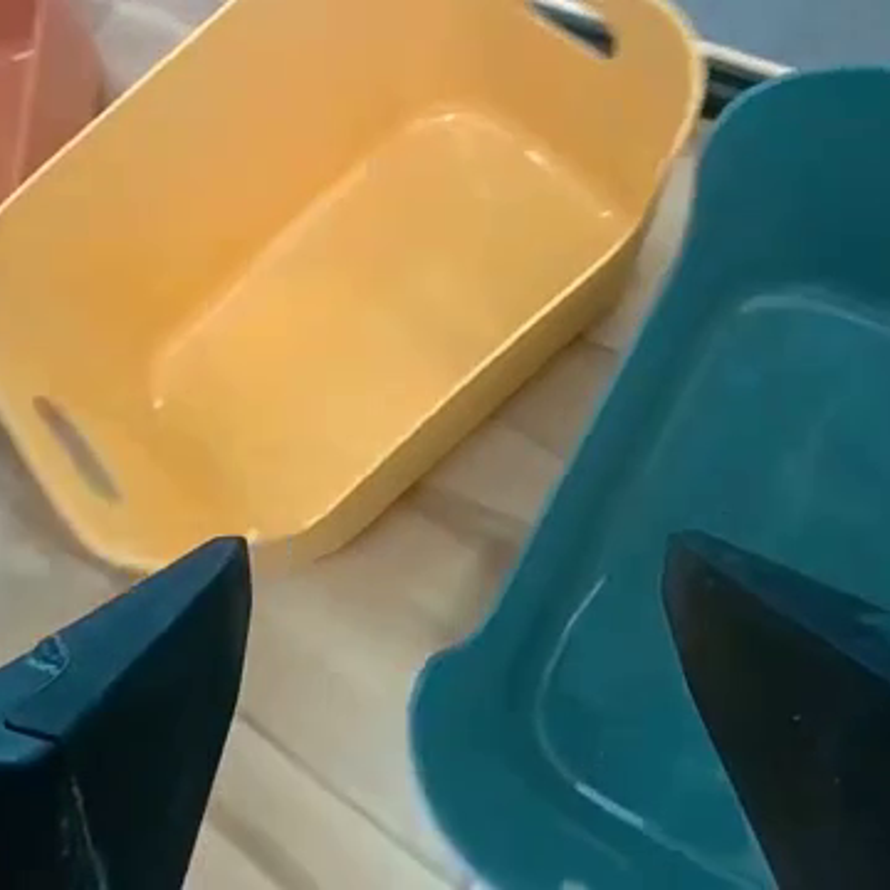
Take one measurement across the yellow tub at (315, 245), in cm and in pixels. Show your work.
True size: about 19.9 cm
Edge pixels: (177, 53), (493, 403)
Size in the image = sqrt((493 - 177)^2 + (403 - 53)^2) = 472 px
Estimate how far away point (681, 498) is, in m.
0.34
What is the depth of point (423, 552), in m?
0.36
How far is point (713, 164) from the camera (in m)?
0.28
